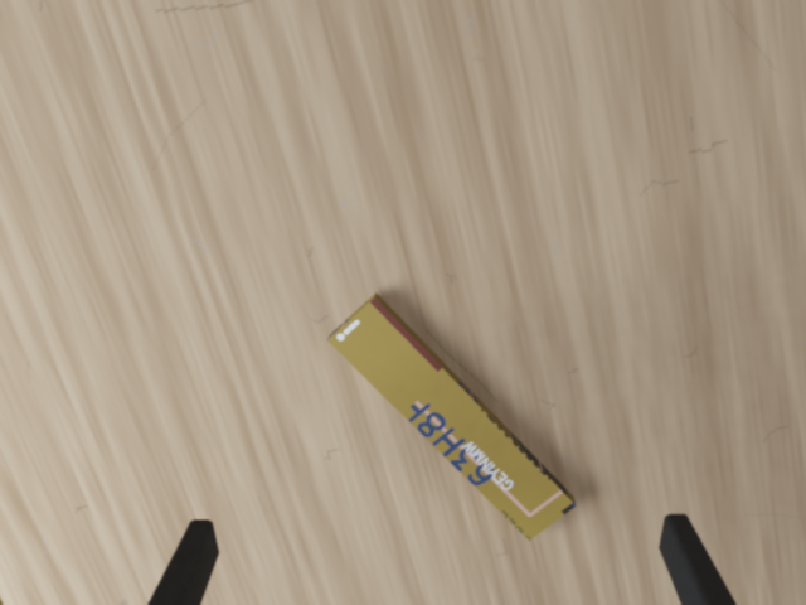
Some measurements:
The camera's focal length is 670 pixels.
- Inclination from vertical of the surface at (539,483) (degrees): 90
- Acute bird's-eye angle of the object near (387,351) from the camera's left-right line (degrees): 47
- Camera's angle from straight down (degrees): 17
